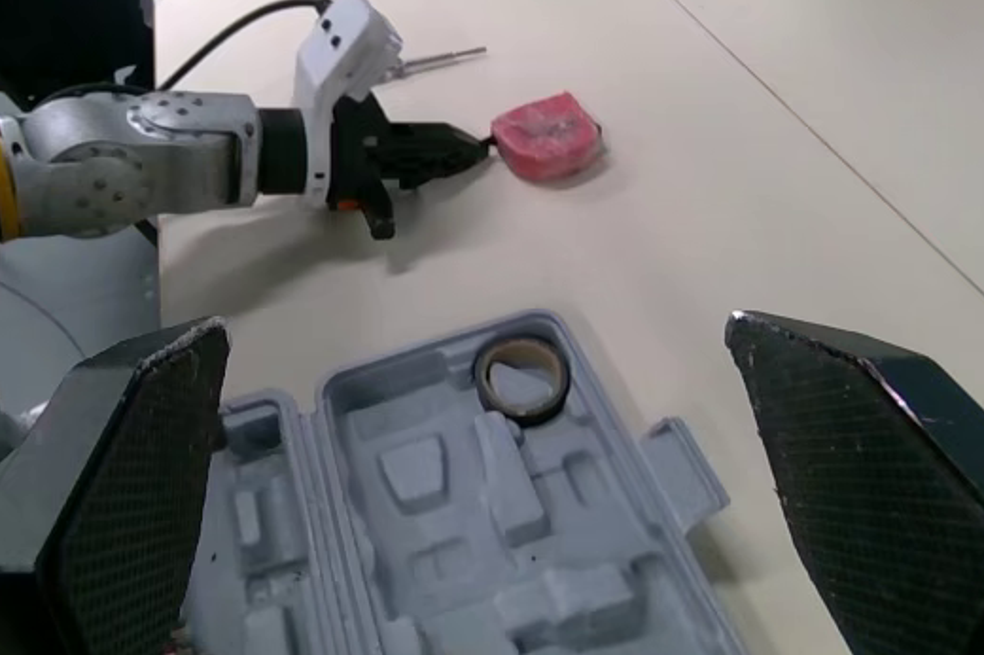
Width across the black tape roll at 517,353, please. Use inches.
About 1.7 in
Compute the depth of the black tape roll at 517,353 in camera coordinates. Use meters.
About 0.347 m
